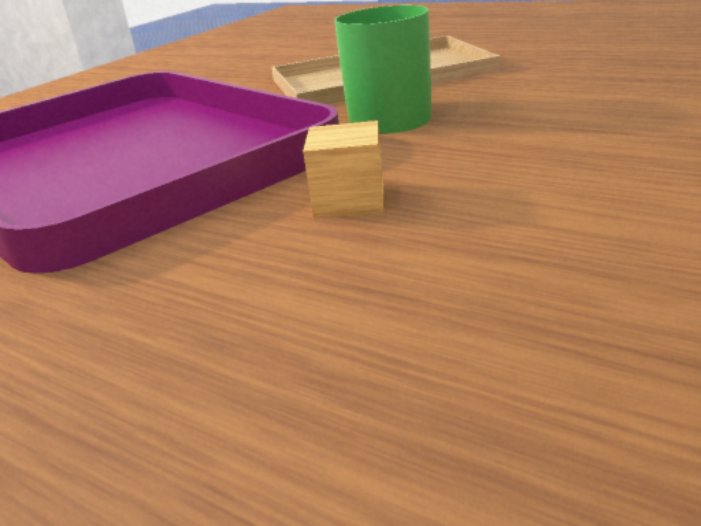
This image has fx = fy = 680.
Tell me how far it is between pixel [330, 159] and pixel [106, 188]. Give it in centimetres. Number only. 19.1
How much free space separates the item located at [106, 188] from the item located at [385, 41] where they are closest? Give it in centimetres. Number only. 2.3
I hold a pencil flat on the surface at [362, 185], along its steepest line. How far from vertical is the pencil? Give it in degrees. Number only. 0
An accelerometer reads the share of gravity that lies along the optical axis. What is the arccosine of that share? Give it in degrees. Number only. 61
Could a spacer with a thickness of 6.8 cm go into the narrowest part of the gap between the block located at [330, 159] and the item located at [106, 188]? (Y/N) N.
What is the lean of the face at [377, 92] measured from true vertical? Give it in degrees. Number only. 2
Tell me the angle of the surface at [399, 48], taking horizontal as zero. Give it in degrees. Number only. 89
